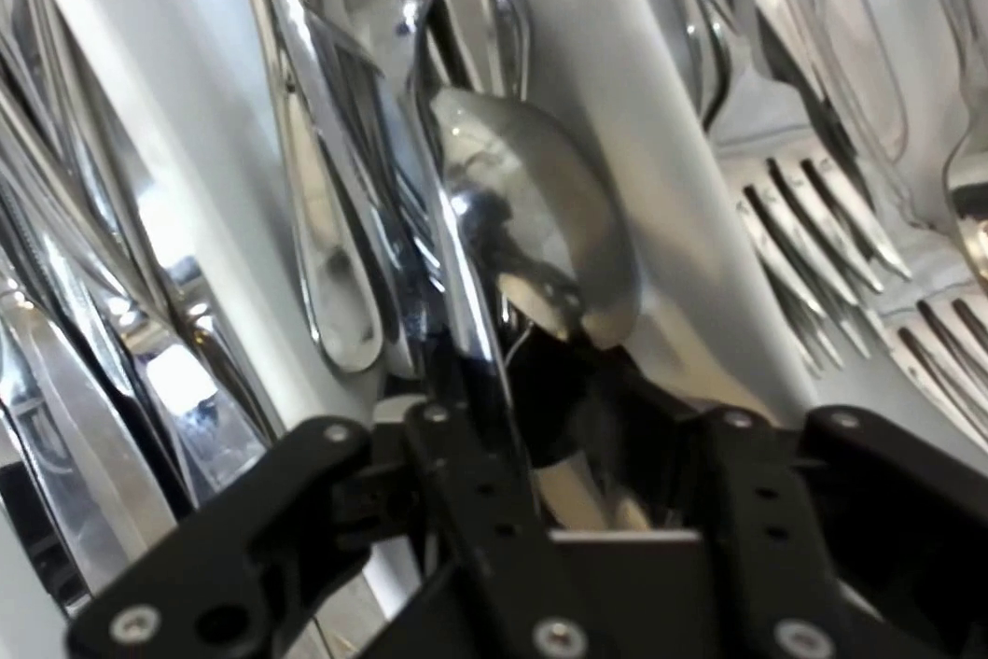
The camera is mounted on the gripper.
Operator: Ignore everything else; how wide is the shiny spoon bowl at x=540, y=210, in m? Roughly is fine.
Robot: 0.03 m.
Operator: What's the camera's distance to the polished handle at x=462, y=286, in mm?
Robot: 145 mm.
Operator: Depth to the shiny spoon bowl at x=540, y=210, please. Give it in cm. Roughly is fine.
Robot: 14 cm.
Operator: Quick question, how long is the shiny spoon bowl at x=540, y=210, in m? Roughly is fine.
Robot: 0.06 m.
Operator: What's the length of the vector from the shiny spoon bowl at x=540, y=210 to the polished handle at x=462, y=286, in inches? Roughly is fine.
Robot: 1 in.
